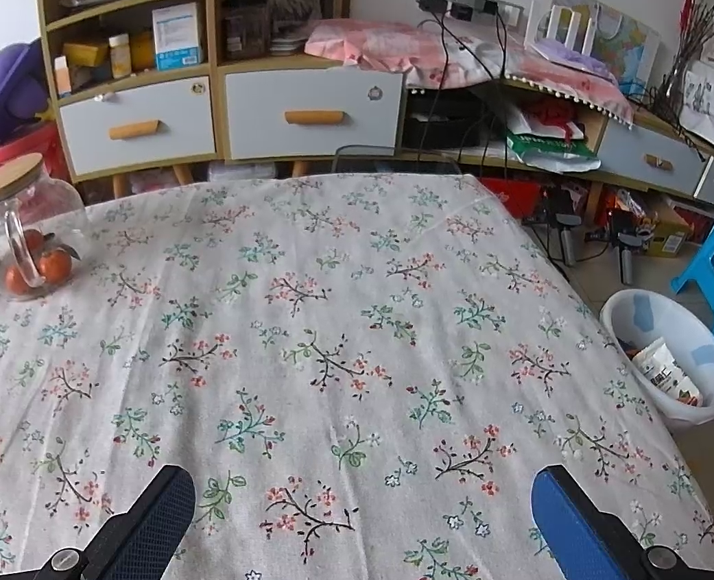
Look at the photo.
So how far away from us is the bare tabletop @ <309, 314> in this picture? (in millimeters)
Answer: about 338 millimeters
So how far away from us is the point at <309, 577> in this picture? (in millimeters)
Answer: about 185 millimeters
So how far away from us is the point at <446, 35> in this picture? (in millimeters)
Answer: about 822 millimeters
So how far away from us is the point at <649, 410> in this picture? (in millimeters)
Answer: about 285 millimeters
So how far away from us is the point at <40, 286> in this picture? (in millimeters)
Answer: about 326 millimeters
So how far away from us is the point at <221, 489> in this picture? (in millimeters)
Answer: about 221 millimeters
